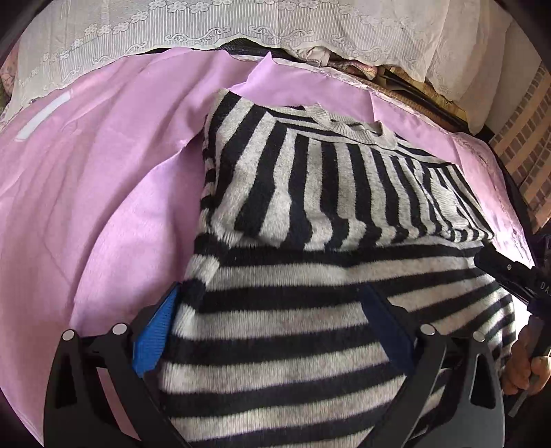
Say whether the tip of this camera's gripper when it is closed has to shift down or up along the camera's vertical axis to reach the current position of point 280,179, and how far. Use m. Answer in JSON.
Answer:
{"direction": "up", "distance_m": 0.069}

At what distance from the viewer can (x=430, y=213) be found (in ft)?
0.53

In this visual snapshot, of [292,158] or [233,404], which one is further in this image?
[292,158]

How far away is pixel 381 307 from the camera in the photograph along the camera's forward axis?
3.37 inches

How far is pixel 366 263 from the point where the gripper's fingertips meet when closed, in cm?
6.6

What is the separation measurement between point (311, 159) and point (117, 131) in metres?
0.20

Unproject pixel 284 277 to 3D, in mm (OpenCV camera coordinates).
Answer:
(6, 29, 118)

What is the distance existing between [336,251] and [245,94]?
0.26m

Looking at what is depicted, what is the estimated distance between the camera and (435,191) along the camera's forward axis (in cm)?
20.3

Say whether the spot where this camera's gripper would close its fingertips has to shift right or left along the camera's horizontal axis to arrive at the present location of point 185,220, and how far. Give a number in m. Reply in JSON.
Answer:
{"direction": "left", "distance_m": 0.057}

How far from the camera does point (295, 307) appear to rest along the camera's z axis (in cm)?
10.9

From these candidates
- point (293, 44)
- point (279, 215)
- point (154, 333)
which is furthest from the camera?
point (293, 44)

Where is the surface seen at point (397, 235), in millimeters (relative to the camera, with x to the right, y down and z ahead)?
(94, 7, 141)

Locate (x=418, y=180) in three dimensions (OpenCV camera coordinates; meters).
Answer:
(0.171, -0.054, 0.204)

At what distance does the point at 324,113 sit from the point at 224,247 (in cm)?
24.9

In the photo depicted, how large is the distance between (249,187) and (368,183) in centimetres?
10.6

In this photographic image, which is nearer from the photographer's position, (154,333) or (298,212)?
(154,333)

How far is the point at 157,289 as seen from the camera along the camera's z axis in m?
0.10

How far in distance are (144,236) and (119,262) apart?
2.2cm

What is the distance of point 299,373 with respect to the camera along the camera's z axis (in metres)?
0.09

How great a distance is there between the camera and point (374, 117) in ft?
1.04

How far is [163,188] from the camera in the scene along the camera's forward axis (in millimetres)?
130

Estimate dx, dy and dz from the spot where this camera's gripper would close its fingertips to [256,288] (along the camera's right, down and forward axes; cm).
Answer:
(-0.9, -0.1, -2.0)

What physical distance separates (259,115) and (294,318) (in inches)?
6.78

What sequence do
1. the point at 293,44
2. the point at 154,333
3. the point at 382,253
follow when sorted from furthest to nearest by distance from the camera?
the point at 293,44, the point at 382,253, the point at 154,333

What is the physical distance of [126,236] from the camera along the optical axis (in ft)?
0.34

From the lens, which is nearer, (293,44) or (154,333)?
(154,333)
